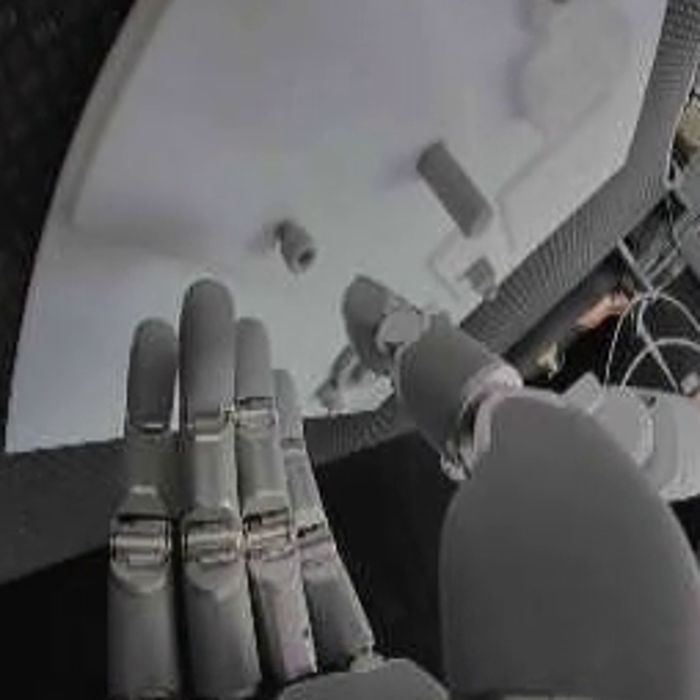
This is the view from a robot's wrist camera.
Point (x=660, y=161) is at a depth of 41.0 centimetres.
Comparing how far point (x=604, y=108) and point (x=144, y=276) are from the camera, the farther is point (x=604, y=108).
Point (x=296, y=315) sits 21.6 centimetres from the camera.
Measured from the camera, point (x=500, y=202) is 26.1 centimetres away.
